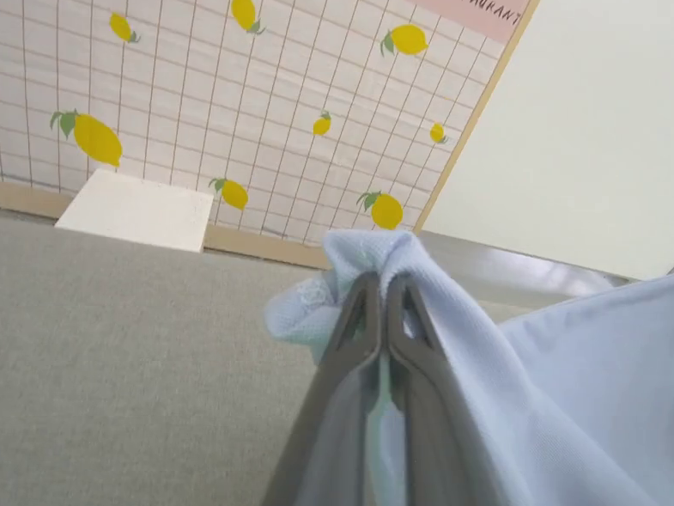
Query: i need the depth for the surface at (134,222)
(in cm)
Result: 76.6
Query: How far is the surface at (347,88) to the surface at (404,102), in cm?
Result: 11.9
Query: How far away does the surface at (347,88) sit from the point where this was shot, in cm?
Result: 79.4
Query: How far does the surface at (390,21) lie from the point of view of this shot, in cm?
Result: 73.0
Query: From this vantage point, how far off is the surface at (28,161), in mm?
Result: 825
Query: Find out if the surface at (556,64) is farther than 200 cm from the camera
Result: No.
